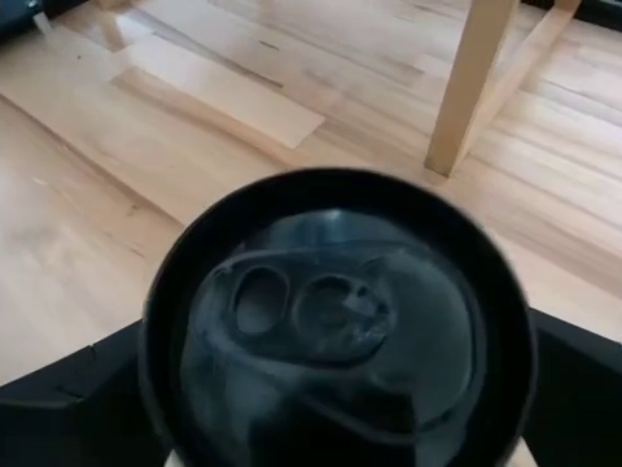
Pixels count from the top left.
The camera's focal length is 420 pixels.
Operator: How far from the camera would you say point 191,367 is in mm? No need to be exact. Format: JSON
Robot: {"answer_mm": 78}
Operator: How far from the camera would you say point 47,345 is in mm? No need to be exact. Format: JSON
Robot: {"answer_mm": 218}
Operator: How far from the camera would you say point 380,376 is in mm? No need to be exact. Format: JSON
Robot: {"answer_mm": 74}
Operator: How far from the camera would you say point 187,397 is in mm? No need to be exact. Format: JSON
Robot: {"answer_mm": 76}
Operator: How far from the camera would you say point 48,223 is in mm? No need to be exact. Format: JSON
Robot: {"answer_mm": 265}
Operator: How far from the camera would you say point 11,131 is in mm? No need to be exact. Format: JSON
Robot: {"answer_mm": 316}
